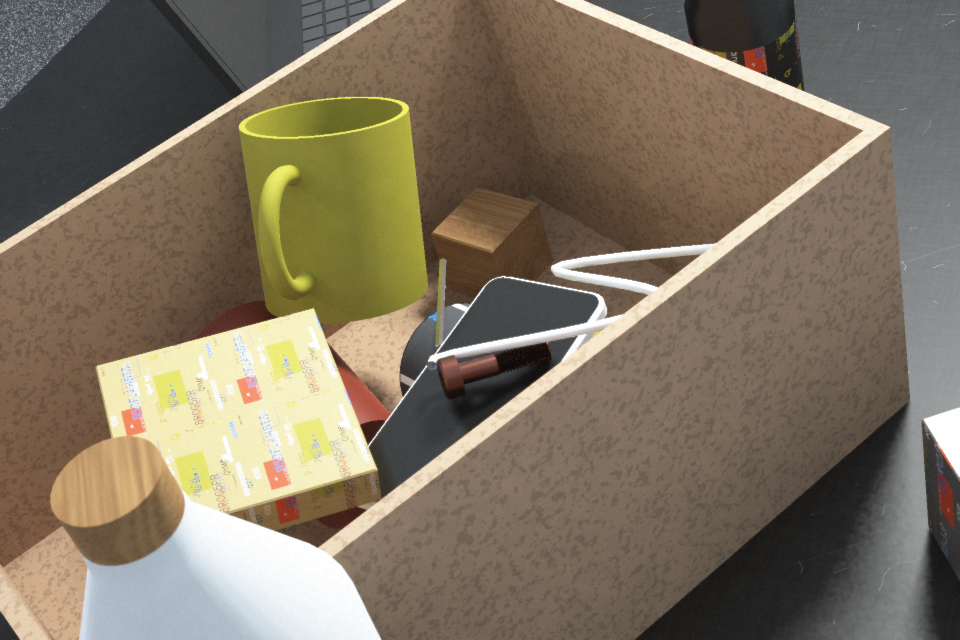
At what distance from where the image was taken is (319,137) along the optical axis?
71.2 centimetres

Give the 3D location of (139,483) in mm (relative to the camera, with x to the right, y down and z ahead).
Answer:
(-86, 41, 369)

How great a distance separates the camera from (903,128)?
892 millimetres

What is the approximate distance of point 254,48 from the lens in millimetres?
1089

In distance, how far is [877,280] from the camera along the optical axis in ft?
2.198

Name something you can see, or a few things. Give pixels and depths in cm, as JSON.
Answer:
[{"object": "cube", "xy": [492, 241], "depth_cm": 83.1}]

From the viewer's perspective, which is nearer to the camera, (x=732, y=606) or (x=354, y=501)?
(x=354, y=501)

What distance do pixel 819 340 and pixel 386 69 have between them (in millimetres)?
298

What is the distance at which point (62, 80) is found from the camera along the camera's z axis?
1199 millimetres

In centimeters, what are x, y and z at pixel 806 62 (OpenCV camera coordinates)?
(21.4, -16.9, 96.6)

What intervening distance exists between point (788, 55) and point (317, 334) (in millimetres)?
332

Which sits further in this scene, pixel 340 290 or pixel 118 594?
pixel 340 290

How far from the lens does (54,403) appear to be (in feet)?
2.551

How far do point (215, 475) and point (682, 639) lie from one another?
22.3 centimetres

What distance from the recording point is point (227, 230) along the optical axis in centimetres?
79.9

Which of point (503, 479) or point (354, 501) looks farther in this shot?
point (354, 501)

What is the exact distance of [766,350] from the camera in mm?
639

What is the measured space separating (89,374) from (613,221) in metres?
0.309
